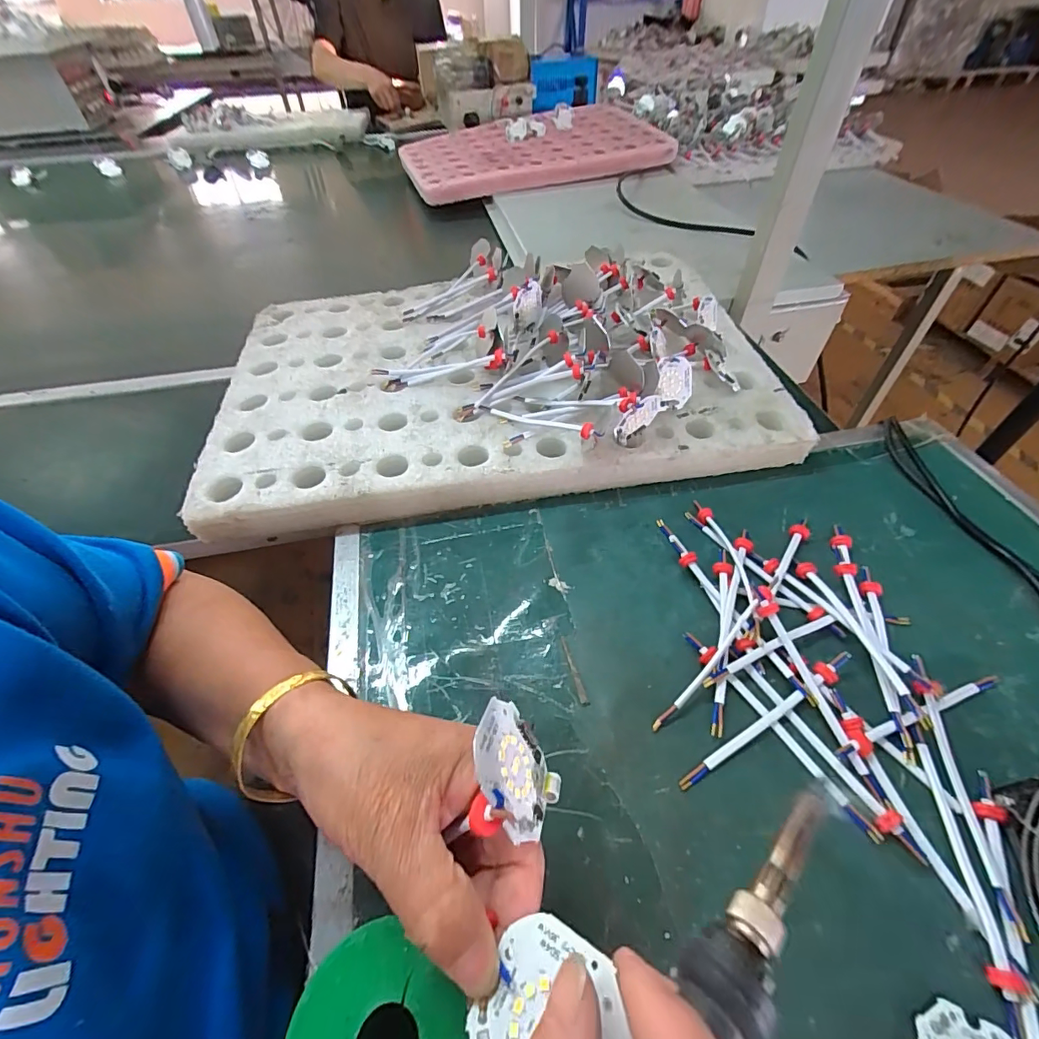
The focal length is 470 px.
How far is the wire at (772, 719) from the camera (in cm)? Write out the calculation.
Edges: (679, 781), (848, 657)
Physical span ≈ 12.7 cm
Span in pixels = √((848 − 679)² + (781 − 657)²) = 210 px
Depth = focal length × physical span ÷ span in pixels = 470 × 12.7 ÷ 210 = 28.4 cm
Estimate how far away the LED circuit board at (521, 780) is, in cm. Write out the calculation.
Edges: (493, 697), (538, 841)
Physical span ≈ 5.9 cm
Span in pixels = √((538 − 493)² + (841 − 697)²) = 151 px
Depth = focal length × physical span ÷ span in pixels = 470 × 5.9 ÷ 151 = 18.4 cm
